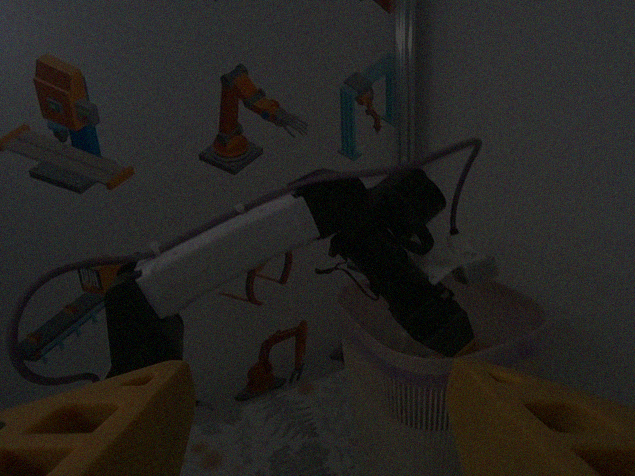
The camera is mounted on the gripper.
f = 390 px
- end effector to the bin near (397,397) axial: 0.256 m
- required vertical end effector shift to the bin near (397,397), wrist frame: down 0.296 m
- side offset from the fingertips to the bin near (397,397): right 0.091 m
